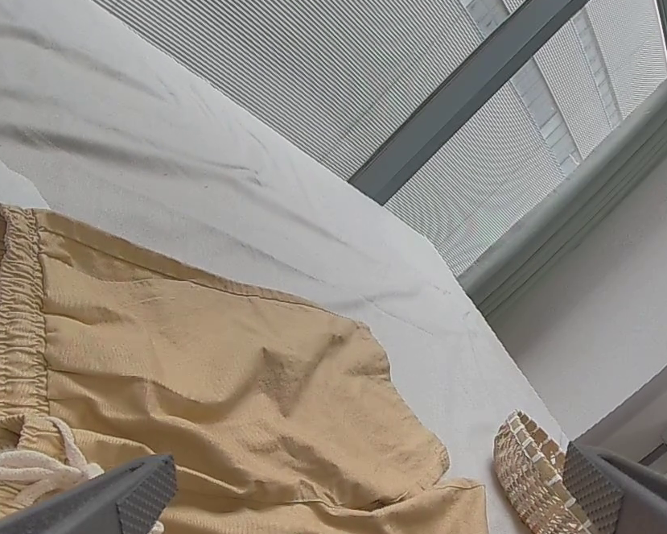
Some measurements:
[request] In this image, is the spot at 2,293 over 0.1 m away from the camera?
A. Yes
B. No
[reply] A
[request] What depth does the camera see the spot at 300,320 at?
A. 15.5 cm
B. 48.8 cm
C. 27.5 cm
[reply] B
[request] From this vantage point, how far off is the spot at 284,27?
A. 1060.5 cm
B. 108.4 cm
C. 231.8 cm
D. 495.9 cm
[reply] B
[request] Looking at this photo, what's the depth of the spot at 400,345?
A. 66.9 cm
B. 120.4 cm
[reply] A
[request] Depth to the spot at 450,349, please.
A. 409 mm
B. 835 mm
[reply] B
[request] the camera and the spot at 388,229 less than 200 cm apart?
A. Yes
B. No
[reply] A
